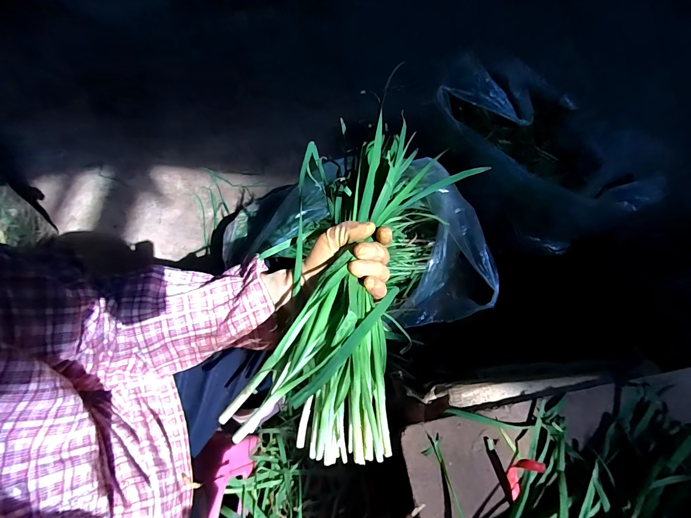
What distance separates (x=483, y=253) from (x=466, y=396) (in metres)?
0.274

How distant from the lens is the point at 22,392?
0.202 metres

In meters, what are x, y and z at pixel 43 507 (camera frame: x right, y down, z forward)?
(-0.198, 0.163, 0.211)

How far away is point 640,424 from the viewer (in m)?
0.419

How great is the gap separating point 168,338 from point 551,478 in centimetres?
46.7

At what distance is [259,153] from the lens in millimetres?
1171

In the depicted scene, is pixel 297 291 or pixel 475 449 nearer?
pixel 297 291

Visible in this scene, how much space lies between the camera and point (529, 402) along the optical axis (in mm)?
437

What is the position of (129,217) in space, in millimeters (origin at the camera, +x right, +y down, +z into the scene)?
(-659, -128, 981)

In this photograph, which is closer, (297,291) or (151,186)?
(297,291)

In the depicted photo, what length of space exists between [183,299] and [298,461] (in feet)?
1.510

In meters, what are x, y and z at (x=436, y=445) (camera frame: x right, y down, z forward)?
(0.114, 0.235, 0.405)

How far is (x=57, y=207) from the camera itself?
1.023 metres

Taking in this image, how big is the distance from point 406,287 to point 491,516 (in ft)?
1.313

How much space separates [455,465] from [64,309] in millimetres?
437

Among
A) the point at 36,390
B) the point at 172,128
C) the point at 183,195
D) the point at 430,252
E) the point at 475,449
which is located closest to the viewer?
the point at 36,390

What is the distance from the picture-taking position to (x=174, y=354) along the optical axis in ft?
1.081

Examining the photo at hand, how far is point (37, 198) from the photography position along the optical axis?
101.0cm

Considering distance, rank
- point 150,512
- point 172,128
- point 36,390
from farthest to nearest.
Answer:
point 172,128, point 150,512, point 36,390

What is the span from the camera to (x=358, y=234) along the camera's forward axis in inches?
13.90

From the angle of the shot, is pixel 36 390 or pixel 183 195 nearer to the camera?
pixel 36 390

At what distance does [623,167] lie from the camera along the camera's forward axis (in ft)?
2.559

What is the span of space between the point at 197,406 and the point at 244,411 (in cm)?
27.5
